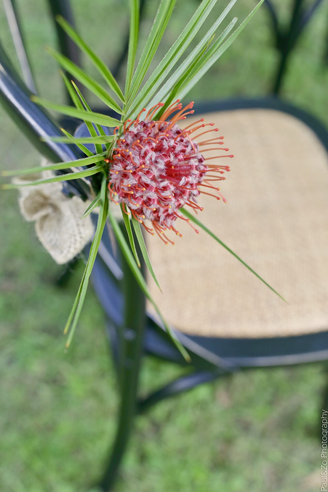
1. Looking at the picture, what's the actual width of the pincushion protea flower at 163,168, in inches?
3.7 in
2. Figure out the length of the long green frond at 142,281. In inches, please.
4.9 in
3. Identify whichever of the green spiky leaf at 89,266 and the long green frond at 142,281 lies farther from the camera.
The long green frond
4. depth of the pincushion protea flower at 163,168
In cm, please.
42.1 cm
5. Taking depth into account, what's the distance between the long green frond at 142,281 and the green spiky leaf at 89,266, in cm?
7.8 cm
